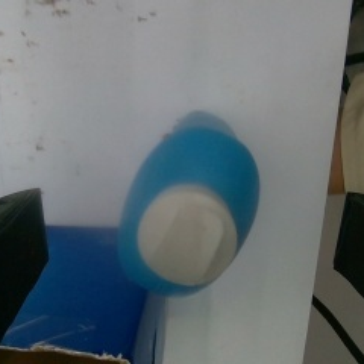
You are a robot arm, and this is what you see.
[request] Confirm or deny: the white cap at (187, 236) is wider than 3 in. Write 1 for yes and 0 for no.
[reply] 0
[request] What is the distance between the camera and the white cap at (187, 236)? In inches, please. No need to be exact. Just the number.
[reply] 4
